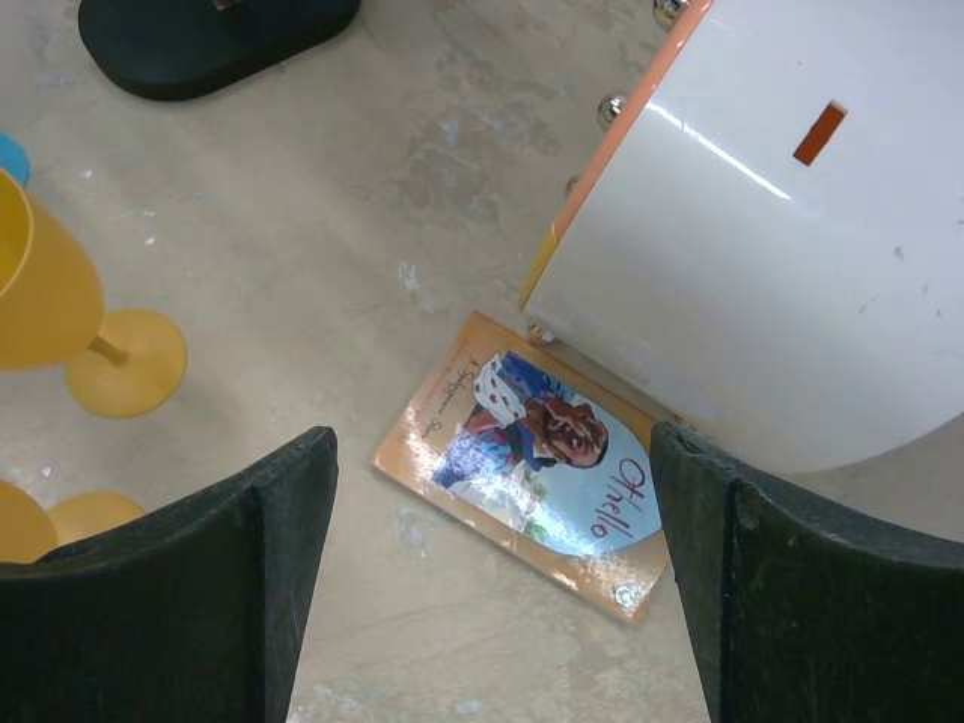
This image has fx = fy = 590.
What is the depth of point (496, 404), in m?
0.40
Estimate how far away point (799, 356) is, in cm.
23.6
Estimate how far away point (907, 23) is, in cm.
20.6
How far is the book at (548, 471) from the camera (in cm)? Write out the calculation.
Physical size ≈ 12.8 cm
Endpoints: (502, 546), (601, 387)
Apparent size = √((601 - 502)² + (546 - 387)²) = 187 px
Depth = focal length × physical size / apparent size = 590 × 12.8 / 187 = 40.4 cm
